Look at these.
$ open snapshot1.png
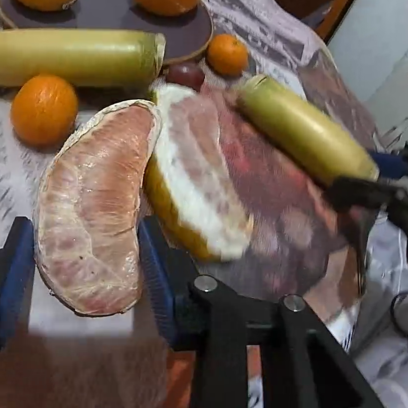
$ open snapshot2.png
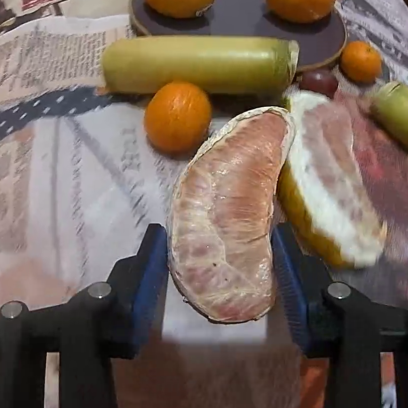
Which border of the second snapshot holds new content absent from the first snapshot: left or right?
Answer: left
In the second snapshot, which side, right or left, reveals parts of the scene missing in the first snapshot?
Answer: left
